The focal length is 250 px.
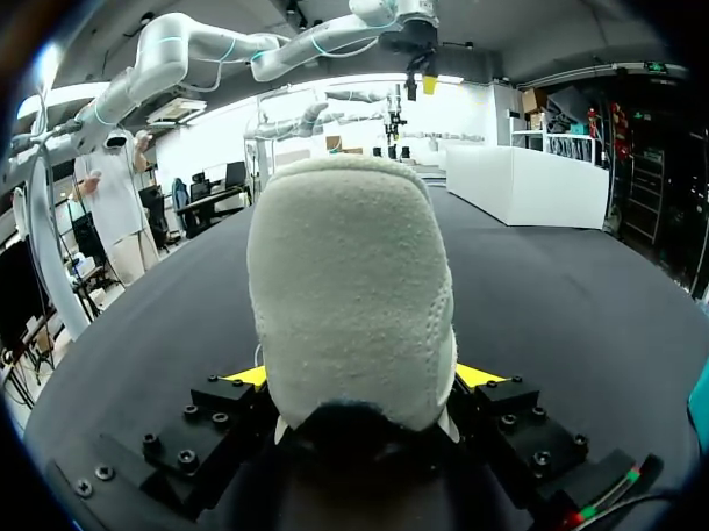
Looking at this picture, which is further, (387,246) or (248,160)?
(248,160)

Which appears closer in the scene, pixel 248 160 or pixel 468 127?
pixel 248 160

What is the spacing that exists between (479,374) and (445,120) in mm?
4716

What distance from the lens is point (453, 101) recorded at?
3556mm

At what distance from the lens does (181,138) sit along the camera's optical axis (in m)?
4.033

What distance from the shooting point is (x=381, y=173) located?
64mm

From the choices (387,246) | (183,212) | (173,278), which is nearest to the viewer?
(387,246)

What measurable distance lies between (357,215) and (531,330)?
6.68 inches

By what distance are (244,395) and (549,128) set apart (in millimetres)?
4307

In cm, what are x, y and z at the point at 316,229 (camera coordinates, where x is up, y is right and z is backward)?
(1.0, -1.0, -6.3)

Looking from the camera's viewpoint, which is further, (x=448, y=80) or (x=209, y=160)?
(x=209, y=160)

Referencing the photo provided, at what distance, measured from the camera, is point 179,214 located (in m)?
1.636

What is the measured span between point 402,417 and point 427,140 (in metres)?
4.213

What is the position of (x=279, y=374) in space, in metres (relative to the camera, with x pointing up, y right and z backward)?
(-0.034, -0.024, -0.068)

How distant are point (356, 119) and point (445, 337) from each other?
8.256ft

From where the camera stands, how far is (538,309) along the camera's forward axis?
165 millimetres

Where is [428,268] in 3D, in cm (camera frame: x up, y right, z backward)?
(-0.1, 2.0, -6.5)

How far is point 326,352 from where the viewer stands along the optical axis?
0.064 meters

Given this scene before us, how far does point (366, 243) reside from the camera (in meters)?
0.063

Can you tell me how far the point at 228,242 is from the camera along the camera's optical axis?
16.76 inches

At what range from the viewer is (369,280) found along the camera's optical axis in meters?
0.063

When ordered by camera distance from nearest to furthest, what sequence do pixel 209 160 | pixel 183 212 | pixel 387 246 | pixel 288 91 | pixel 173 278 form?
pixel 387 246
pixel 173 278
pixel 183 212
pixel 288 91
pixel 209 160

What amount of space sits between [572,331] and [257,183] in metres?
2.288
